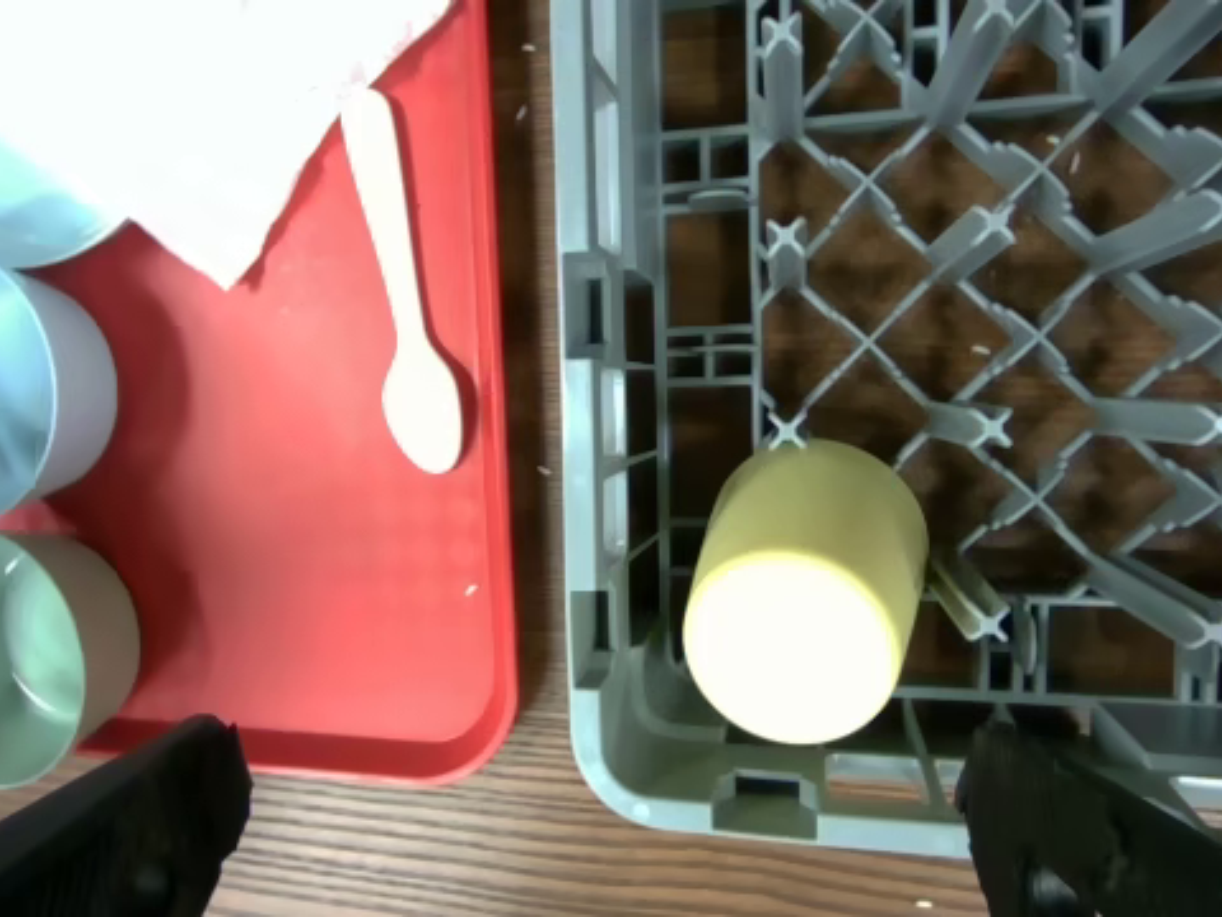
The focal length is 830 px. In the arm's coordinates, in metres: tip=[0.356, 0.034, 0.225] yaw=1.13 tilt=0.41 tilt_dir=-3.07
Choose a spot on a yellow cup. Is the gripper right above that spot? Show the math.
Yellow cup: at (803, 592)
Where the gripper would land: (705, 545)
Offset right in the image ≈ 0.027 m
Offset up in the image ≈ -0.008 m
Image right, in the arm's axes = (cos(yaw), sin(yaw)) = (cos(1.13), sin(1.13)) = (0.427, 0.904)
Image up, in the arm's axes = (-sin(yaw), cos(yaw)) = (-0.904, 0.427)
Move = offset right × image right + offset up × image up = 0.027 × (0.427, 0.904) + (-0.008) × (-0.904, 0.427) = (0.019, 0.021) m
Target = tip + move = (0.356, 0.034) + (0.019, 0.021) = (0.375, 0.055) m
Distance to move = √(0.019² + 0.021²) = 0.028 m
Lined up (within 0.02 m)? 0.028 ≥ 0.02, so no
